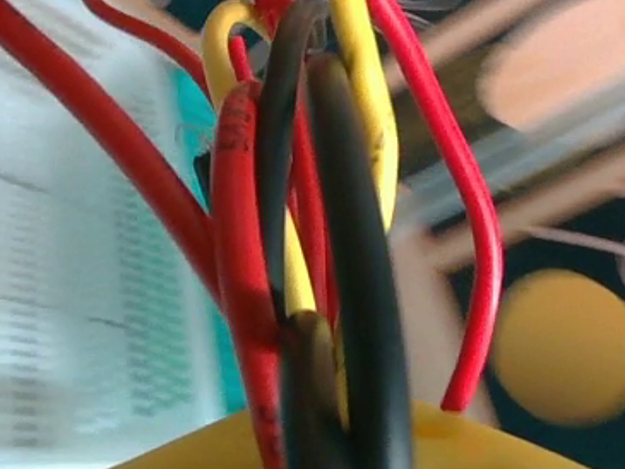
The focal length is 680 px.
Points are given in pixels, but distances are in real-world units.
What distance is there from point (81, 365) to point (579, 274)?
60.6 centimetres

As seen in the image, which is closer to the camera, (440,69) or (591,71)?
(440,69)

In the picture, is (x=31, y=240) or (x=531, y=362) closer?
(x=31, y=240)

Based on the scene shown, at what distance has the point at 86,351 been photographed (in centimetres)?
47.8

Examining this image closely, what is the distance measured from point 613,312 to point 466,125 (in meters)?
0.286

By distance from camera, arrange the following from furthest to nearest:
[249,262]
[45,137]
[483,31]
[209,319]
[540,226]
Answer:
[540,226] → [483,31] → [45,137] → [209,319] → [249,262]

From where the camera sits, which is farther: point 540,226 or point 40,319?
point 540,226

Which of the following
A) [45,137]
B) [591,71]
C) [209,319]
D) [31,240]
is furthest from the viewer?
[591,71]

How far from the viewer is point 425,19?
66.8 centimetres

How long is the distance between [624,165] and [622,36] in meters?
0.163

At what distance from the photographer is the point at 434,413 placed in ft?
0.282

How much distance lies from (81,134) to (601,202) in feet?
2.043

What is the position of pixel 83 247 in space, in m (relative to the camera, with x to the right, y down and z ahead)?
(-0.171, 0.009, 0.511)

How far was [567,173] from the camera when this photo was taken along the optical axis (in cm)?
87.1

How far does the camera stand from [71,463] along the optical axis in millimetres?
449

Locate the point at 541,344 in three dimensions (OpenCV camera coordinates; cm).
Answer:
(28.2, 13.5, 83.7)

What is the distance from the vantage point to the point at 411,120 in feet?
2.681

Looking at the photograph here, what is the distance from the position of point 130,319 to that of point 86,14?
23.2cm

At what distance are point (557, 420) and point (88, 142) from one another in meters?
0.610

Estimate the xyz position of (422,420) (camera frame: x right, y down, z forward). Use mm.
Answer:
(13, 22, 83)

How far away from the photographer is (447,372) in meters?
0.893

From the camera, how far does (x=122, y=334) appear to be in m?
0.472

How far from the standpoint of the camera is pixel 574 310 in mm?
826
